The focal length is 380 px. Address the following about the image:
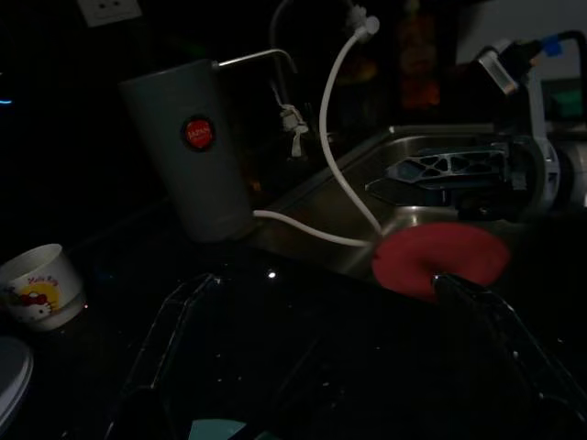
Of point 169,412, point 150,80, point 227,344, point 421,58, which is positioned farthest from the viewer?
point 421,58

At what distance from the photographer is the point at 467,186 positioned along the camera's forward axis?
0.280 metres

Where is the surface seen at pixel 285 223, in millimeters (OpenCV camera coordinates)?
(-16, 11, 626)

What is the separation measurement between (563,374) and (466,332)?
0.022m

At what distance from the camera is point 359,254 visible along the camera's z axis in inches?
26.89

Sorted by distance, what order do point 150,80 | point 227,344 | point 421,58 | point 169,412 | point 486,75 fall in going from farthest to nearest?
point 421,58 → point 150,80 → point 227,344 → point 486,75 → point 169,412

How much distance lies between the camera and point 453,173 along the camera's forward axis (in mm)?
277

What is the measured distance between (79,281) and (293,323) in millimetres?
305

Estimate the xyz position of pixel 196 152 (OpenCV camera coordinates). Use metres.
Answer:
(-0.131, -0.085, 0.496)

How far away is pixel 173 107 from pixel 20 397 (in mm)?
346

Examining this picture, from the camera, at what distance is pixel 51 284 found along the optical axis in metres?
0.436

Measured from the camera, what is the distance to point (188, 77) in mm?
467

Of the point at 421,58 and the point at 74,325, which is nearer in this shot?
the point at 74,325

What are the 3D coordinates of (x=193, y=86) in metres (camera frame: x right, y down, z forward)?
(-0.129, -0.165, 0.472)

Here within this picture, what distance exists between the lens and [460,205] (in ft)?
0.946

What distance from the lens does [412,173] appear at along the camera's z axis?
11.56 inches

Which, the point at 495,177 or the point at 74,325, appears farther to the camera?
the point at 74,325

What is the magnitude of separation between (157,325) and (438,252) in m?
0.596

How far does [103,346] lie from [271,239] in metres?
0.283

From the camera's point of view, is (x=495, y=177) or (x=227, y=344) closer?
(x=495, y=177)

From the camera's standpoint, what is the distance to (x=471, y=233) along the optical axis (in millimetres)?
645

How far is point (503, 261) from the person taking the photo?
0.568m

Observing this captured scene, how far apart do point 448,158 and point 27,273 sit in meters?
0.452
